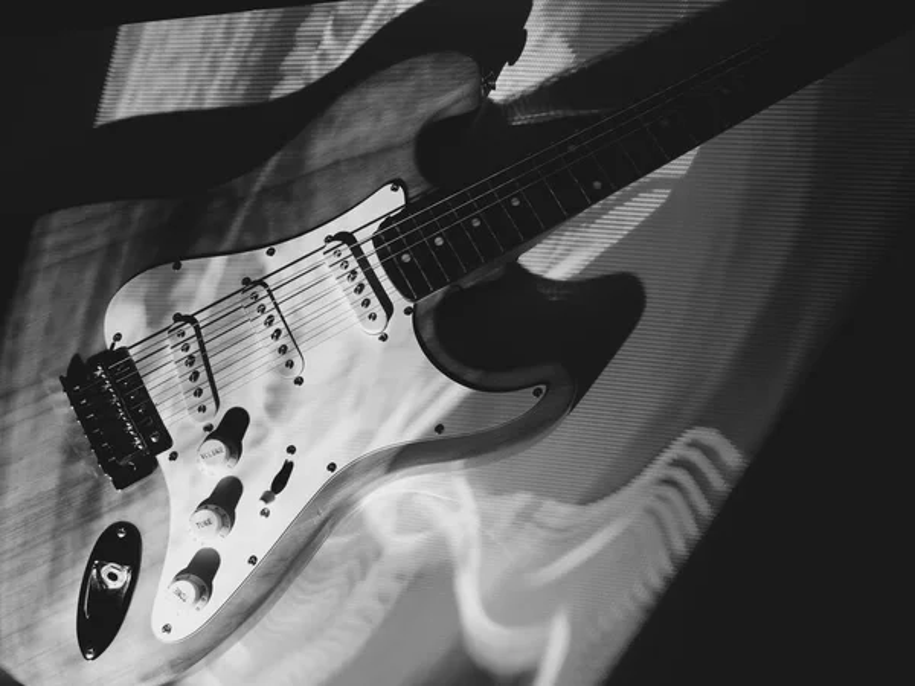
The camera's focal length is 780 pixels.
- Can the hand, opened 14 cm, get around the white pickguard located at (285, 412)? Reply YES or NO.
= NO
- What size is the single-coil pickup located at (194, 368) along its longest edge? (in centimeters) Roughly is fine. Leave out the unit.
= 7
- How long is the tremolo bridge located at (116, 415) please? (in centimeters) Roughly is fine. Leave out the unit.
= 9
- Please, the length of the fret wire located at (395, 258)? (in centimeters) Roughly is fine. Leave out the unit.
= 5
